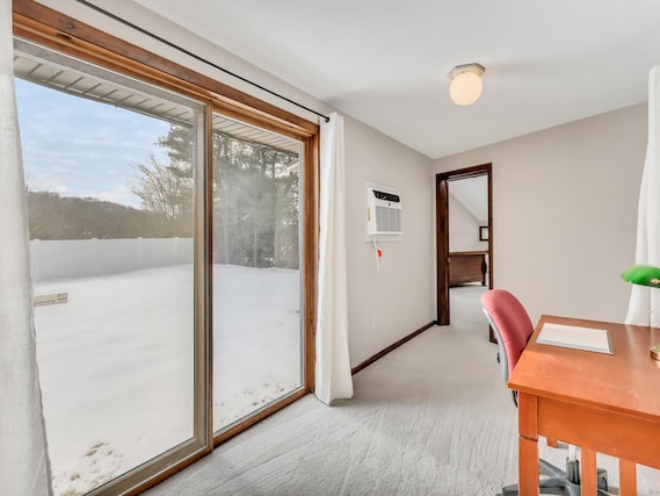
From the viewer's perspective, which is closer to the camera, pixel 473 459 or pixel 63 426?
pixel 63 426

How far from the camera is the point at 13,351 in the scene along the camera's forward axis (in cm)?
107

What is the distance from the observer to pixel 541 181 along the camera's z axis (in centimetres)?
322

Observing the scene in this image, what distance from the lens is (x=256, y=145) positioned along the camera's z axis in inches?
86.4

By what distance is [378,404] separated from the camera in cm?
229

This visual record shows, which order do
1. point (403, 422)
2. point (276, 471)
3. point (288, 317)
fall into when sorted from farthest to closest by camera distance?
1. point (288, 317)
2. point (403, 422)
3. point (276, 471)

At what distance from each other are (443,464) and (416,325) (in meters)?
2.34

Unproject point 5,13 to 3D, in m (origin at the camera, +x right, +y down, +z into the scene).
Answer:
(-1.05, -0.76, 1.04)

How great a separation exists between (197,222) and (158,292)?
0.43 m

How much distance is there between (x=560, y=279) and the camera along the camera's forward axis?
3100 mm

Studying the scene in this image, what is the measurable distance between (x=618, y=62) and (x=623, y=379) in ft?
6.87

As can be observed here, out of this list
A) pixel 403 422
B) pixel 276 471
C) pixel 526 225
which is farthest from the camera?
pixel 526 225

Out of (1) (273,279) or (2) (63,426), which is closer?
(2) (63,426)

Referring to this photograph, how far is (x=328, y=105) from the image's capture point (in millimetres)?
2583

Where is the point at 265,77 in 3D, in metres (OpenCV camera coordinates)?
(-0.43, -1.13, 2.06)

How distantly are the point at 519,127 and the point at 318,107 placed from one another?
2109mm

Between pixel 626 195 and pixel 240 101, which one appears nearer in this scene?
pixel 240 101

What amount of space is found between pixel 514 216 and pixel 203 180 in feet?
10.6

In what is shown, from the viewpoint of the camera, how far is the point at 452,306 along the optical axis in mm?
5488

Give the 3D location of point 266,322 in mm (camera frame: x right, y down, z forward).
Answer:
(-461, 540, 2266)

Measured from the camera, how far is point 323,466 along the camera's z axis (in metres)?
1.68

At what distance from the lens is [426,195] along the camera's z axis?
4151 millimetres

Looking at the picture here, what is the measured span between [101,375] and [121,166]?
1.00 meters
